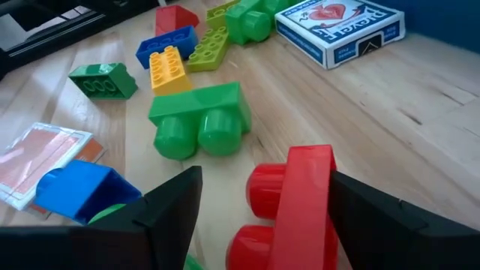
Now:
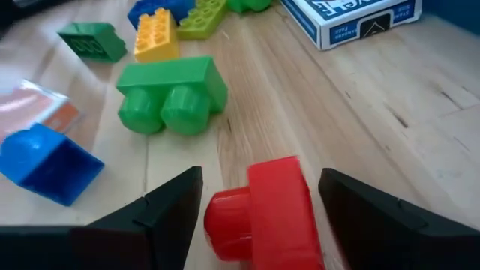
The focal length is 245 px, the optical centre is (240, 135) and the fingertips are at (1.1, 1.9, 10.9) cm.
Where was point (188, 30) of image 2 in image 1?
[198, 63]
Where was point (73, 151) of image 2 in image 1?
[117, 181]
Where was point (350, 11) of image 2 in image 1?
[348, 35]
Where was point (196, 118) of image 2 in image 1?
[233, 137]
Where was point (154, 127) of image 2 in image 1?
[188, 152]
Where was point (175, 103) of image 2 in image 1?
[211, 126]
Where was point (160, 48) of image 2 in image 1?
[176, 80]
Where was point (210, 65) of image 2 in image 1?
[239, 89]
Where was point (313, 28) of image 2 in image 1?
[318, 51]
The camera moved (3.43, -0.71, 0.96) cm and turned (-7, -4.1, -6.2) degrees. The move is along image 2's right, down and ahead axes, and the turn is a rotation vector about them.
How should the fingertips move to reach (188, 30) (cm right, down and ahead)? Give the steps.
Match in image 1: (198, 63)
Lens distortion: small
Corrected for the turn = (198, 63) rotated by (7, 4.1, 6.2) degrees = (224, 27)
Disparity in x = 224 - 188 = 36 px
Pixels from centre = 224 - 240 = -16 px
Depth = (focal length · move right - pixels from centre · move ahead) / disparity = (245 · 3.43 - (-16) · 0.96) / 36 = (840.35 - (-15.36)) / 36 = 855.71 / 36 = 23.8 cm
Right of the camera = (x - centre x) · depth / focal length = (188 - 240) · 23.8 / 245 = -5.1 cm
Down from the camera = (y - centre y) · depth / focal length = (30 - 135) · 23.8 / 245 = -10.2 cm
Offset = (right, down, depth) - fingertips = (-5.1, -10.2, 23.8) - (1.1, 1.9, 10.9) = (-6.2, -12.1, 12.9) cm
Between the fingers? no
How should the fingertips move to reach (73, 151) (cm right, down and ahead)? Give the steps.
Match in image 1: (117, 181)
Lens distortion: small
Corrected for the turn = (117, 181) rotated by (7, 4.1, 6.2) degrees = (137, 138)
Disparity in x = 137 - 73 = 64 px
Pixels from centre = 137 - 240 = -103 px
Depth = (focal length · move right - pixels from centre · move ahead) / disparity = (245 · 3.43 - (-103) · 0.96) / 64 = (840.35 - (-98.88)) / 64 = 939.23 / 64 = 14.7 cm
Right of the camera = (x - centre x) · depth / focal length = (73 - 240) · 14.7 / 245 = -10.0 cm
Down from the camera = (y - centre y) · depth / focal length = (151 - 135) · 14.7 / 245 = 1.0 cm
Offset = (right, down, depth) - fingertips = (-10.0, 1.0, 14.7) - (1.1, 1.9, 10.9) = (-11.1, -0.9, 3.8) cm
Between the fingers? no
